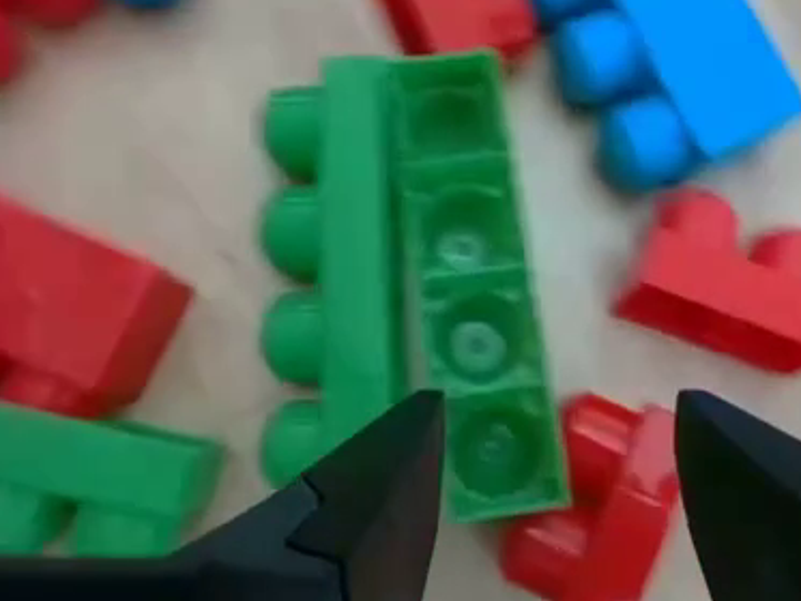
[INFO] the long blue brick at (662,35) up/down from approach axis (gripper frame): 56 mm up.
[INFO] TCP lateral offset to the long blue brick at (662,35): 41 mm to the right.
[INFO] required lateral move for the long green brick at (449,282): Left.
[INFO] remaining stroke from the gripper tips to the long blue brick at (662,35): 131 mm.
